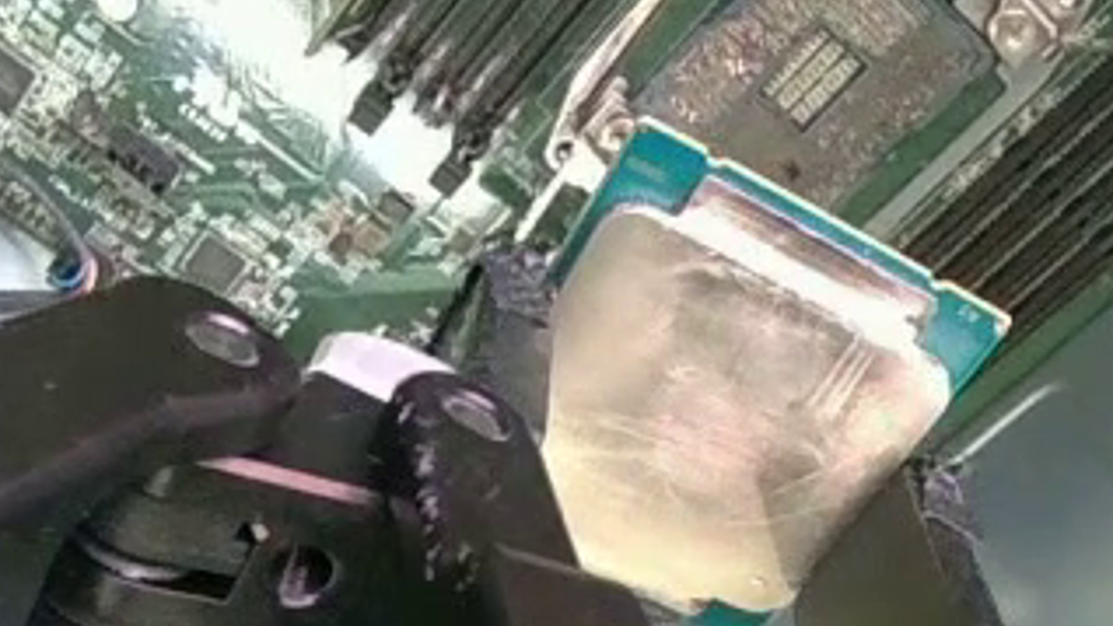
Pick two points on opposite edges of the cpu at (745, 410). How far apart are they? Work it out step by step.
True size ≈ 4.0 cm
Edge pixels: (553, 301), (872, 483)
Size in the image = sqrt((872 - 553)^2 + (483 - 301)^2) = 367 px
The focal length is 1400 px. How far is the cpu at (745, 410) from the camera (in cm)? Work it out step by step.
Distance from the camera = focal length * true size / size in the image = 1400 * 4.0 / 367 = 15.3 cm
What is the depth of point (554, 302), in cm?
13.9
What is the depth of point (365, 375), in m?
0.12
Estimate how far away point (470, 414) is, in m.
0.12
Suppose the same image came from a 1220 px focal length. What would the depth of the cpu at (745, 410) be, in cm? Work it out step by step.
Distance from the camera = focal length * true size / size in the image = 1220 * 4.0 / 367 = 13.3 cm
